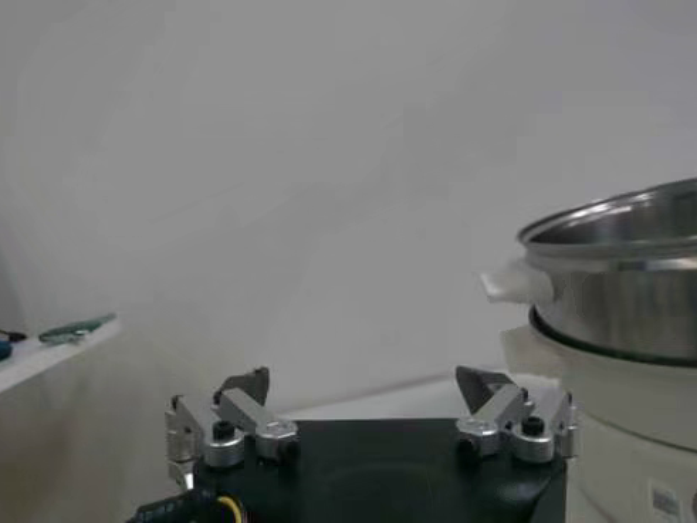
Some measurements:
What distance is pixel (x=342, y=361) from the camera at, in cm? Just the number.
70.7
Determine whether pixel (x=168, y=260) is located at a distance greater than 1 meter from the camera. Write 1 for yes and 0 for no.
0
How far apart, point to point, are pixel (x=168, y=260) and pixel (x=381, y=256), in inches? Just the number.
12.7
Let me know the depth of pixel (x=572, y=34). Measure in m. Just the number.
0.611
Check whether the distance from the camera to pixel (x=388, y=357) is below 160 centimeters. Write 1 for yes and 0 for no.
1
